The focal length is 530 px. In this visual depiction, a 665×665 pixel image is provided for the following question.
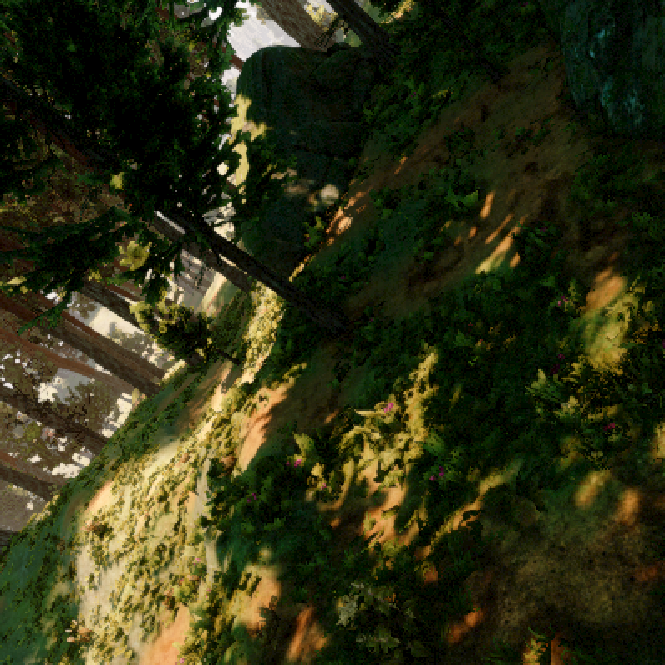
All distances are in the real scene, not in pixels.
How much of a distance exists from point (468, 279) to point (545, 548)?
4025 millimetres

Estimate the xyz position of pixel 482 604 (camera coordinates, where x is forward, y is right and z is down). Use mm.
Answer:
(4025, 1140, 2047)

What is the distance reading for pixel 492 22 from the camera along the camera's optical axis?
10.2 metres

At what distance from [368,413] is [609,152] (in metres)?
4.22

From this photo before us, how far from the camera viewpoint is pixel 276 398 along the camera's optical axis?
387 inches

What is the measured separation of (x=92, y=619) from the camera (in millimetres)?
17408

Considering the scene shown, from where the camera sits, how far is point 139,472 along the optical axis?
17.7 meters

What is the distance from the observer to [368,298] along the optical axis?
9.46 m

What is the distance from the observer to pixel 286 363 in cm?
1018

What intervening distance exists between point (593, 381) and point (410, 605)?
2362mm

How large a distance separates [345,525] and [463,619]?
2.26 metres

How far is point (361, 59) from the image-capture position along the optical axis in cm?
1381

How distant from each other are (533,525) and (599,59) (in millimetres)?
5502

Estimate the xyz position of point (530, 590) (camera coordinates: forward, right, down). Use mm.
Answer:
(3785, 1425, 1843)

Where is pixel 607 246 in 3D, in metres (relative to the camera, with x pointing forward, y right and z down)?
(5.24, 2.80, -0.88)

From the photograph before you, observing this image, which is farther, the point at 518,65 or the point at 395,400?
the point at 518,65

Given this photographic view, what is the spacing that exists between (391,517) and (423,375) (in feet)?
6.06

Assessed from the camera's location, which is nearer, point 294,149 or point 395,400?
point 395,400

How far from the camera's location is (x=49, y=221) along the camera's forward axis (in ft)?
137

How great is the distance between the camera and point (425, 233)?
341 inches

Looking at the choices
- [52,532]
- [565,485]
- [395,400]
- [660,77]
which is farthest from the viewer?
[52,532]

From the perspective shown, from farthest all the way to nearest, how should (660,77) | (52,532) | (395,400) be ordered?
1. (52,532)
2. (395,400)
3. (660,77)

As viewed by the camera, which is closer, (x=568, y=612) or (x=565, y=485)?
(x=568, y=612)
